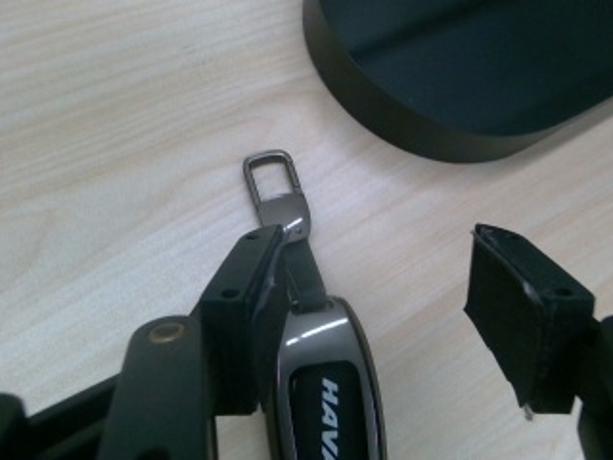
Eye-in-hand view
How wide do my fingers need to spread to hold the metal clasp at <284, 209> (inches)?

I'd say 0.8 in.

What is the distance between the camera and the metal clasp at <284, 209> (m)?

The metal clasp at <284, 209> sits about 0.167 m away.

